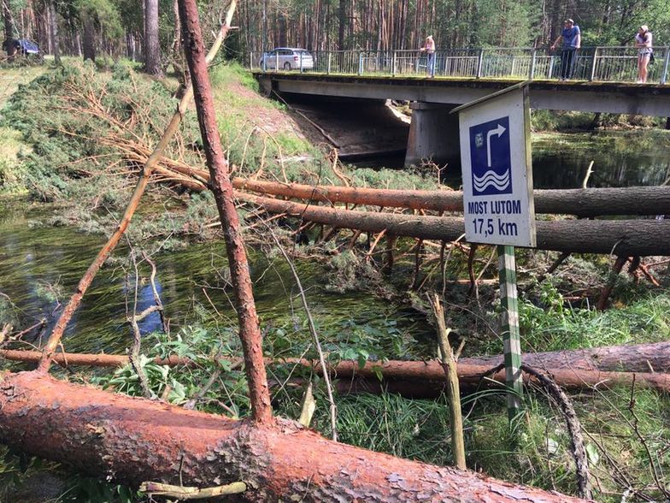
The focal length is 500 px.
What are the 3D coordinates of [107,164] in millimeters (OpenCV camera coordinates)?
(-5883, -2240, 13016)

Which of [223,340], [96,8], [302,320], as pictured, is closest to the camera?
[223,340]

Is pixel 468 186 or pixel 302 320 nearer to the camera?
pixel 468 186

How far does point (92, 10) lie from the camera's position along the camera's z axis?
70.7 ft

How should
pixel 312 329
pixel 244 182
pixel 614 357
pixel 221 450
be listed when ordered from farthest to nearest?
pixel 244 182 > pixel 614 357 > pixel 312 329 > pixel 221 450

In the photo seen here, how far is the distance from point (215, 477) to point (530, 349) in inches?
128

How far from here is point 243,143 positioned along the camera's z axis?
546 inches

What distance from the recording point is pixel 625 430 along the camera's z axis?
9.07 ft

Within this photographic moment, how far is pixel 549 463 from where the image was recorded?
8.04 feet

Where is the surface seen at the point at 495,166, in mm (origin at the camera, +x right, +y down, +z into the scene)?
(881, -468, 2771)

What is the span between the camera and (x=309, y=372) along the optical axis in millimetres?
3529

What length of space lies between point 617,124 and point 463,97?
1994 centimetres

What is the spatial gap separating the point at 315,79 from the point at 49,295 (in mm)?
19448

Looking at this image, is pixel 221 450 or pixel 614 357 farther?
pixel 614 357

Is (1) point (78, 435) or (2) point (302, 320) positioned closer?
(1) point (78, 435)

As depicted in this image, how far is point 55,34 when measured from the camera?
86.8 ft

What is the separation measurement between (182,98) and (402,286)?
5.04 m

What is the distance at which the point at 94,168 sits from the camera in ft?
42.4

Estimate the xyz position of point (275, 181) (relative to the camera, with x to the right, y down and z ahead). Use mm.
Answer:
(-1112, -1304, 9438)

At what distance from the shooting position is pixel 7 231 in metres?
9.59

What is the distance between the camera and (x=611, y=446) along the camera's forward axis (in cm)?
264

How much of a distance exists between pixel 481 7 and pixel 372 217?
113 feet

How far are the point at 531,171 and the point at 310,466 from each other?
175 centimetres
